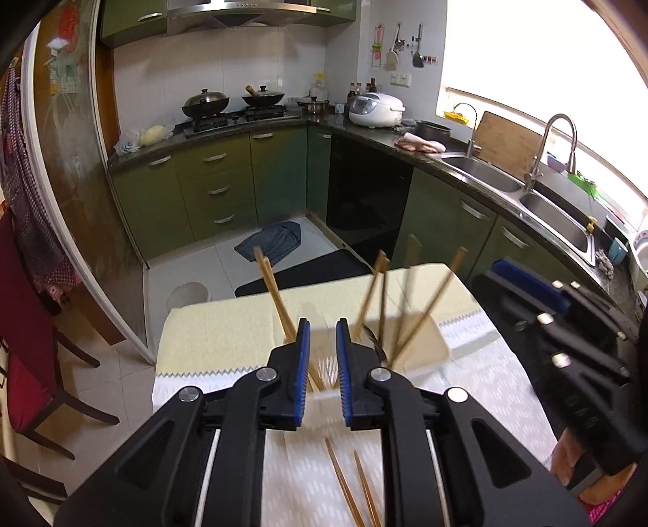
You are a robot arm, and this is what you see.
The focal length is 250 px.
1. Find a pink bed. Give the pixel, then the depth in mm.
Not in this picture
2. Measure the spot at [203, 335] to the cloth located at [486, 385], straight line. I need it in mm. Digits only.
474
